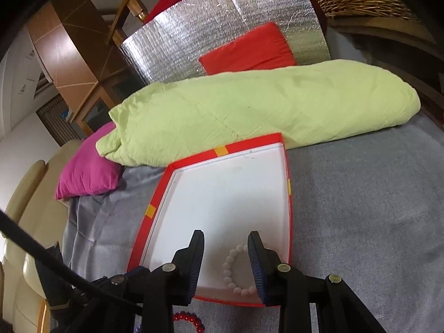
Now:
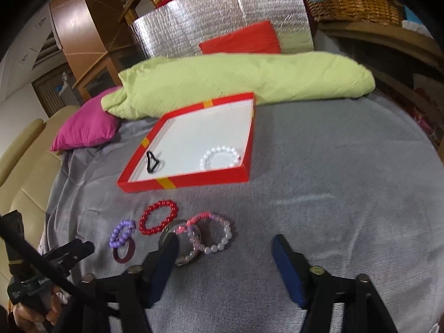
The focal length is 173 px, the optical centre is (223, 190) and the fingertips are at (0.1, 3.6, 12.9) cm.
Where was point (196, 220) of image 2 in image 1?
out of view
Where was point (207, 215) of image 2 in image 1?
out of view
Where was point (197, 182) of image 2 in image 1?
[223, 301]
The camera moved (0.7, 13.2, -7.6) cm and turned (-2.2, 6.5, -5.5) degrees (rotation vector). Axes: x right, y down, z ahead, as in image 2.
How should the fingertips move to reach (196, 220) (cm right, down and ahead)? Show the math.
Match in image 1: out of view, so can't triangulate
Depth ≈ 20.6 cm
Right of the camera ≈ -3.3 cm
Down from the camera ≈ 3.7 cm
Offset = (right, down, depth) - fingertips = (-3.3, 3.7, 20.6) - (0.1, 3.6, 12.9) = (-3.4, 0.1, 7.7) cm
Is that point where the fingertips would close? no
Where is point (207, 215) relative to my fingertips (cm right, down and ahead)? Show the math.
Match in image 1: out of view, so can't triangulate
Depth ≈ 21.0 cm
Right of the camera = (x - centre x) × depth / focal length = (207 - 223) × 21.0 / 173 = -1.9 cm
Down from the camera = (y - centre y) × depth / focal length = (215 - 190) × 21.0 / 173 = 3.0 cm
Offset = (right, down, depth) - fingertips = (-1.9, 3.0, 21.0) - (0.1, 3.6, 12.9) = (-2.0, -0.6, 8.1) cm
Is that point where the fingertips would close? no
